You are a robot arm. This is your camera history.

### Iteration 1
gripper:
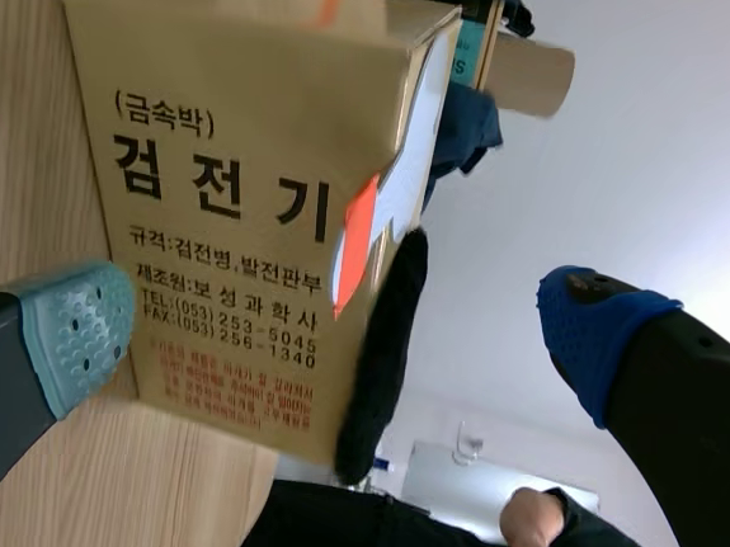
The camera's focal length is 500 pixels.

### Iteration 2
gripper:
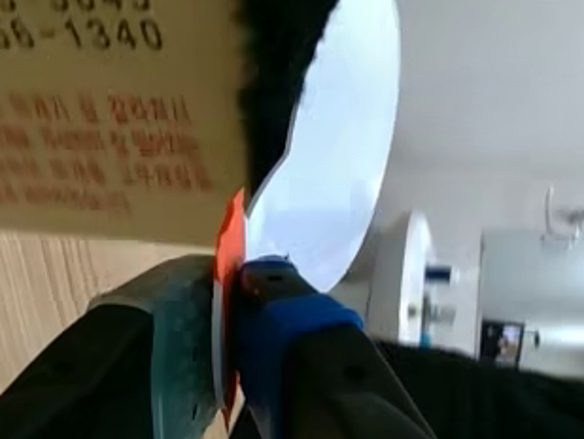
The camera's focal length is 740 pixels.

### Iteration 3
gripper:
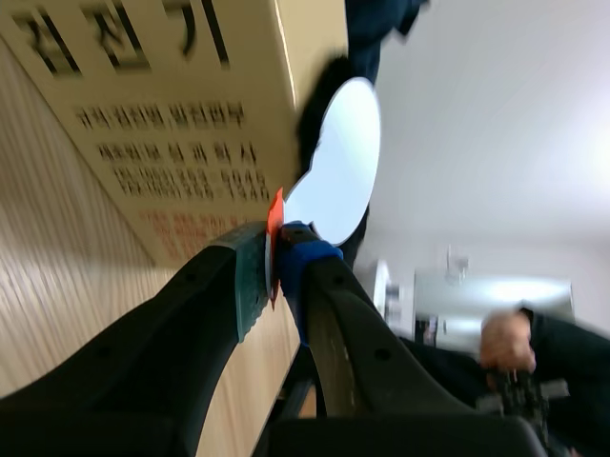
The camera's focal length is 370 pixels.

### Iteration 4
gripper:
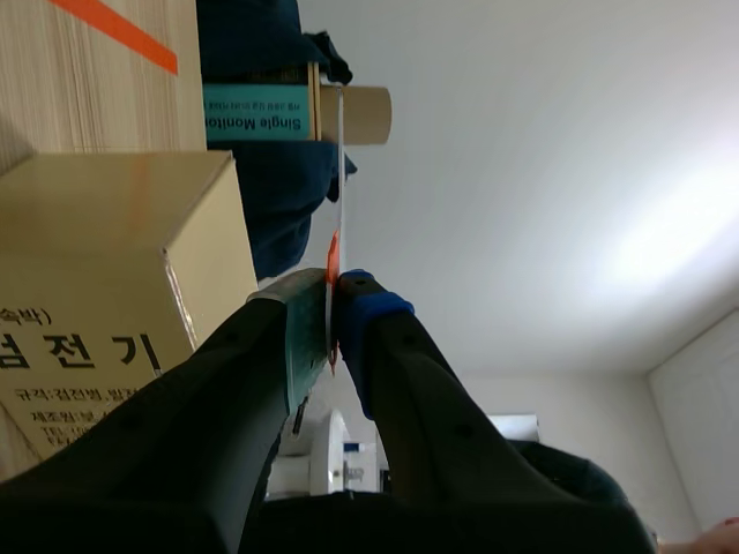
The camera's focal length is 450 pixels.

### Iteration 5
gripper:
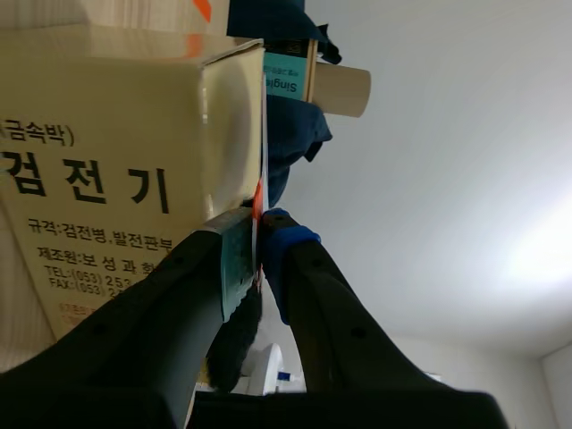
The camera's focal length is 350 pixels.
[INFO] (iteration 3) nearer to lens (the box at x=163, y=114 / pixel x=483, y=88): the box at x=163, y=114
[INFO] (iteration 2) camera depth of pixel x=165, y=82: 0.139 m
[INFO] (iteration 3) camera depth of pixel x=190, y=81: 0.122 m
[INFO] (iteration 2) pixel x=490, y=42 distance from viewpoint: 1.775 m
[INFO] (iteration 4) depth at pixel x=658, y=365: 2.453 m
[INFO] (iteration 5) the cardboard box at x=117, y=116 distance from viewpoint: 0.131 m
